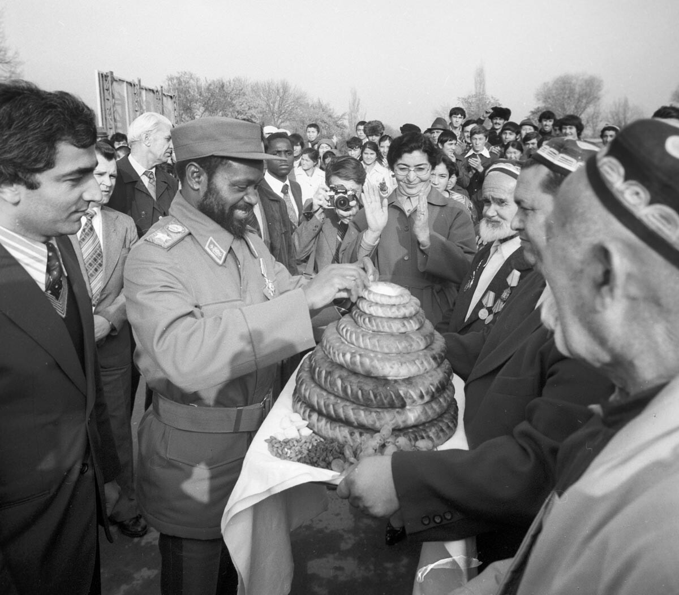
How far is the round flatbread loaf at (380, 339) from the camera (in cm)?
203.1
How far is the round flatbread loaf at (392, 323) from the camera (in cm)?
206.2
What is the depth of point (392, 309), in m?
2.084
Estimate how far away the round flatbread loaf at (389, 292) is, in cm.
211.5
